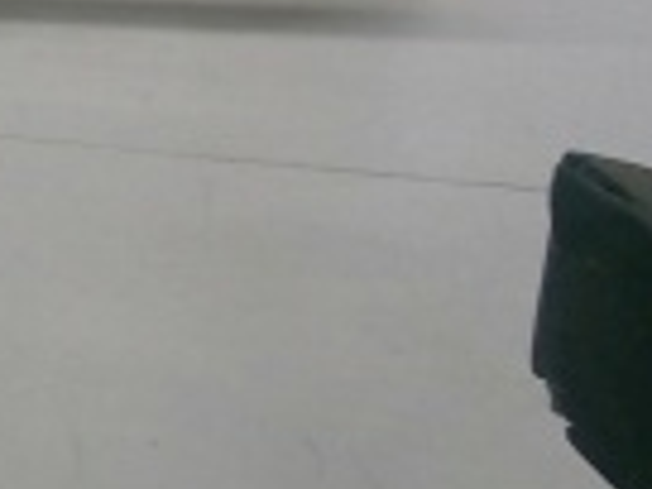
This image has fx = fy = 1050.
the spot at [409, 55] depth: 7.9 in
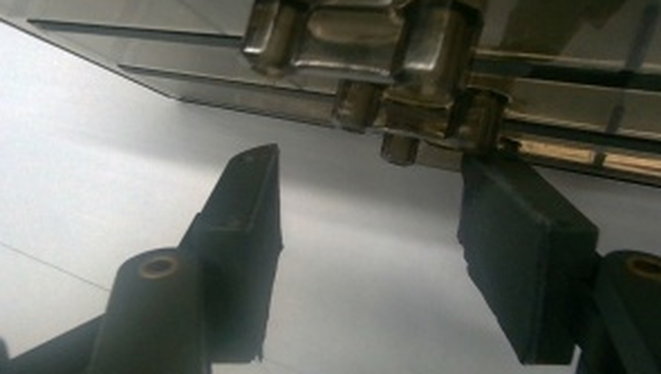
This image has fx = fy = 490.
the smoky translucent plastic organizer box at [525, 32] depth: 2.1 in
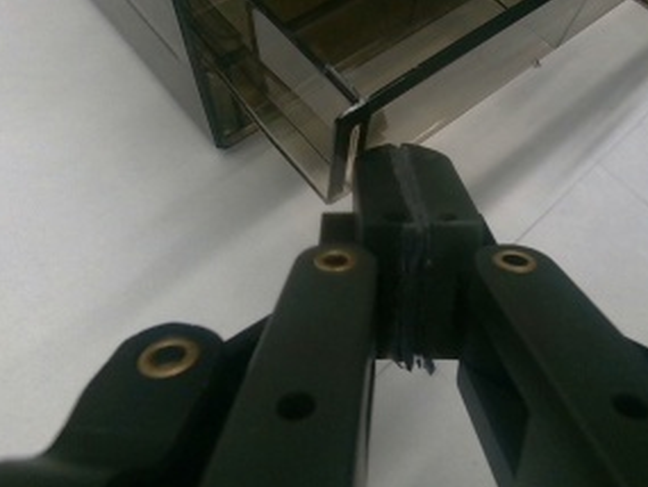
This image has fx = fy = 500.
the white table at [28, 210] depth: 5.9 in
